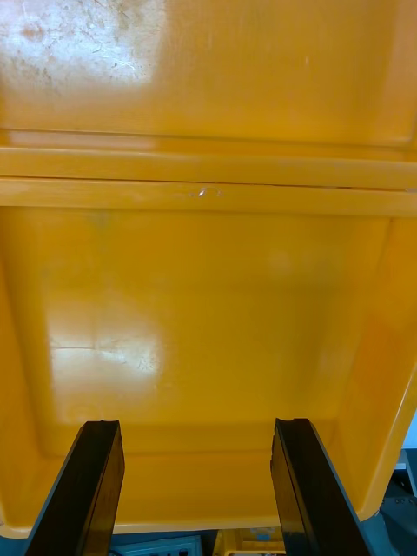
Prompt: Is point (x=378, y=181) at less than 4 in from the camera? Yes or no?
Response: No.

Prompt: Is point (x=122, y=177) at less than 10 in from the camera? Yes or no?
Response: Yes.

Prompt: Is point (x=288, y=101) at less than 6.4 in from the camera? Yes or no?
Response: No.

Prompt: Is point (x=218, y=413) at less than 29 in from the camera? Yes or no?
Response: Yes.

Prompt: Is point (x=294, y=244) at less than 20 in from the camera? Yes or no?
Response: Yes.

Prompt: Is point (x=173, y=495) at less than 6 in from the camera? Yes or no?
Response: No.

